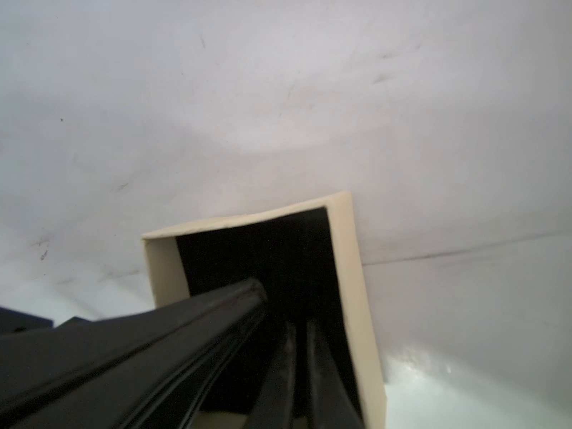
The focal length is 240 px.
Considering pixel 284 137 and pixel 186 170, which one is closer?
pixel 284 137

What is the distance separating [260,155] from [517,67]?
99 millimetres

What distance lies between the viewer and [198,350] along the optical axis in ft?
0.224

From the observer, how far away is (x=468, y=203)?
0.083 m

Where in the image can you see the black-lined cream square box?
[351, 282]

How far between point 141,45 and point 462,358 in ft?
0.693

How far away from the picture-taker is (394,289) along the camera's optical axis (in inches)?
3.85

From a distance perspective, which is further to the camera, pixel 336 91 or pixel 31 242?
pixel 31 242

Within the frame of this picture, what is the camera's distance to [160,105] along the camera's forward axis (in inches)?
5.36

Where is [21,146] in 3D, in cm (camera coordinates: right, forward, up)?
(-20.9, 20.0, 5.1)

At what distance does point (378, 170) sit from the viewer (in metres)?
0.094

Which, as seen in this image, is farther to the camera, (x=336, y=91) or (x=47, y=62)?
(x=47, y=62)

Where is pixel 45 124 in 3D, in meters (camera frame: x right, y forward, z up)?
(-0.175, 0.183, 0.062)

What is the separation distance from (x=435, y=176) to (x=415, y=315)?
0.172ft

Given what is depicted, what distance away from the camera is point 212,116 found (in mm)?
123

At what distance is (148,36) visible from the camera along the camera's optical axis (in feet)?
0.441

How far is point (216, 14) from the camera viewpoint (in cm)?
11.5

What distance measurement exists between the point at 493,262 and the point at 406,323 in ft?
0.127
